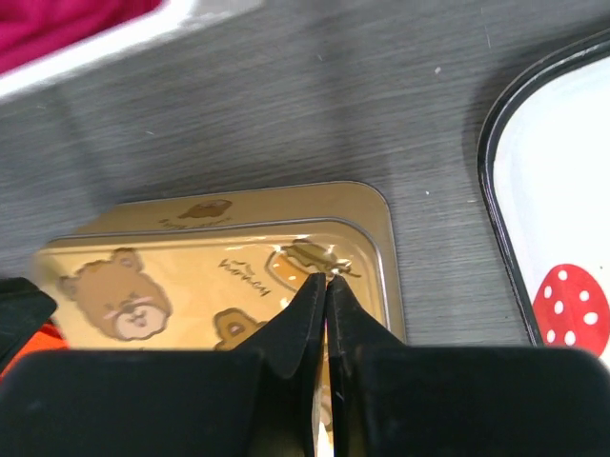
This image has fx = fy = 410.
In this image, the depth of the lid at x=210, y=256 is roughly 180 mm.
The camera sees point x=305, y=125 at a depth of 205 mm.
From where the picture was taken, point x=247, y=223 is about 182 mm away.
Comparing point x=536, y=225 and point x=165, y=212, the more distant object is point x=165, y=212.
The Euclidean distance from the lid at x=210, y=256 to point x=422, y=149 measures 110 mm.
